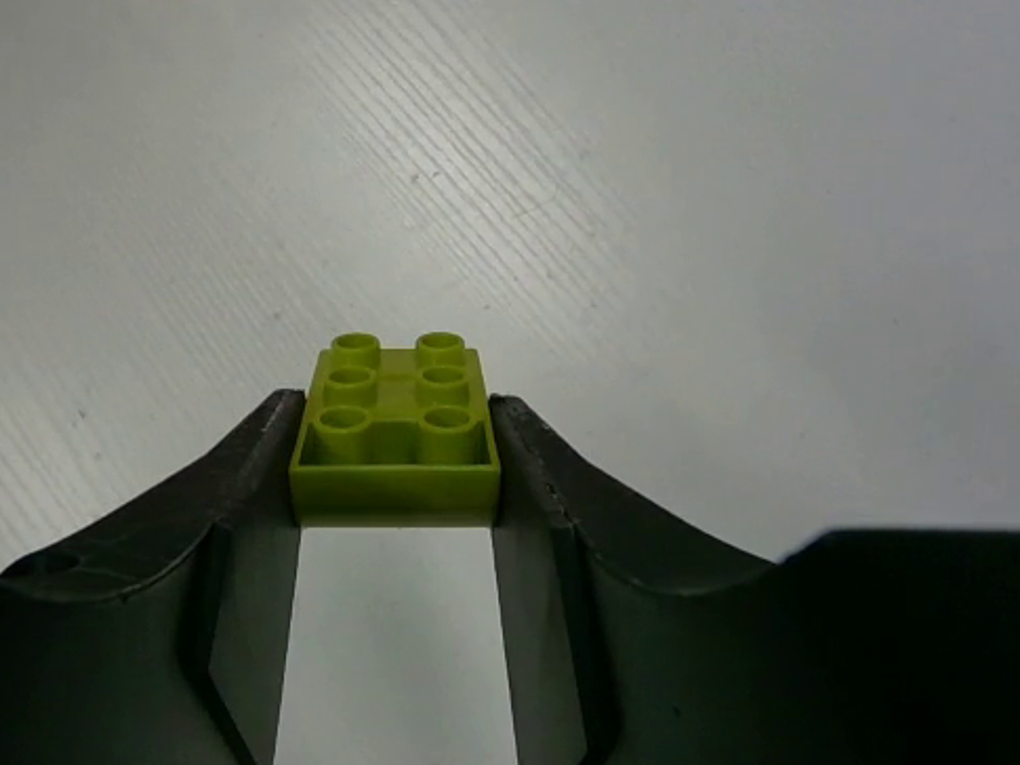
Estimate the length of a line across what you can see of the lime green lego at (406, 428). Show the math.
Real size ~ 3.0 cm
Edges: (301, 428), (491, 428)
Apparent size = 491 - 301 = 190 px
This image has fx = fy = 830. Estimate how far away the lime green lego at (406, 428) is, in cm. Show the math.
Depth = focal length * real size / apparent size = 830 * 3.0 / 190 = 13.1 cm
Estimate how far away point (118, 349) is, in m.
0.282
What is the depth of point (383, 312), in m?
0.280
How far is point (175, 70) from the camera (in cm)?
30.6
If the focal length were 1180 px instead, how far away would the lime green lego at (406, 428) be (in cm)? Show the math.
Depth = focal length * real size / apparent size = 1180 * 3.0 / 190 = 18.6 cm
